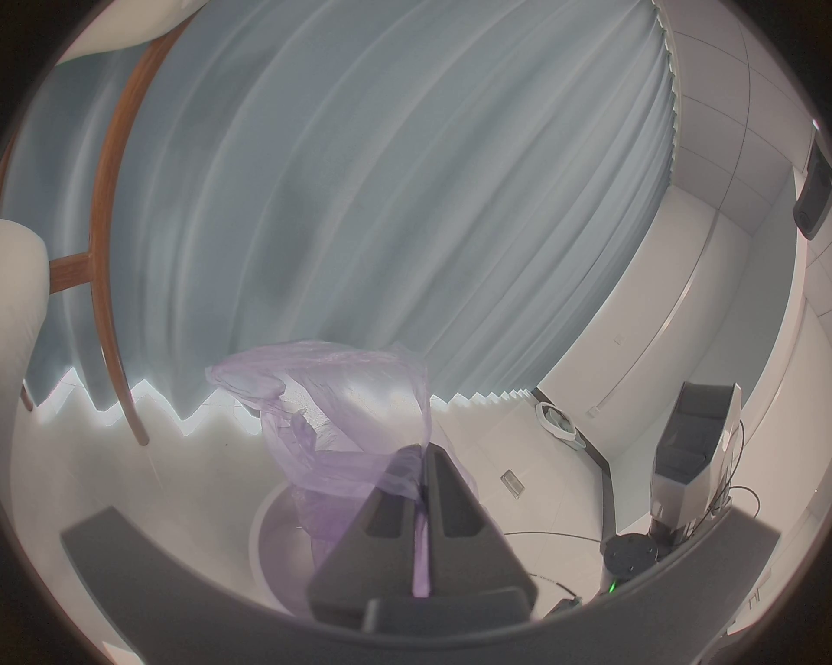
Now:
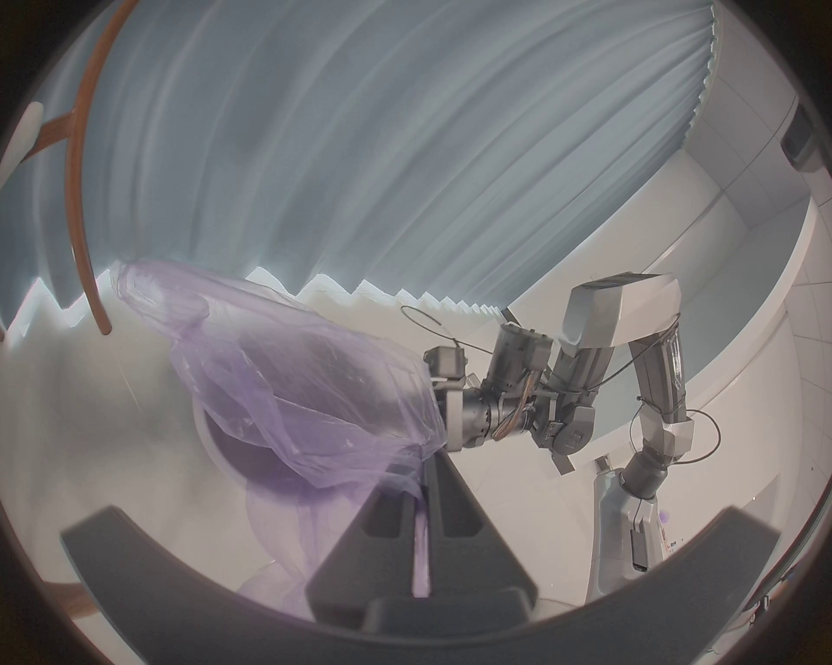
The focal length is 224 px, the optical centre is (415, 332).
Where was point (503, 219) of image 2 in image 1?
[522, 315]
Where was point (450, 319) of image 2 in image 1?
[479, 412]
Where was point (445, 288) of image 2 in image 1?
[474, 386]
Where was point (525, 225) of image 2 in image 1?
[544, 314]
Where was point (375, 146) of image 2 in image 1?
[398, 283]
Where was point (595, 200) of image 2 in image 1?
[604, 268]
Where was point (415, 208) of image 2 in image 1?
[439, 327]
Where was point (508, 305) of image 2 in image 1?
[537, 384]
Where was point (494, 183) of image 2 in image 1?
[510, 288]
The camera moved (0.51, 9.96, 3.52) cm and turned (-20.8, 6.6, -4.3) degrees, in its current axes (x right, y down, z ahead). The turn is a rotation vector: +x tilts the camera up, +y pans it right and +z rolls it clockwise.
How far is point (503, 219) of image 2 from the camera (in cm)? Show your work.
In image 1: (522, 315)
Lens distortion: too large to triangulate
Depth ≈ 81.9 cm
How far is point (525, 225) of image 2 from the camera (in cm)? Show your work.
In image 1: (544, 314)
Lens distortion: too large to triangulate
Depth ≈ 93.7 cm
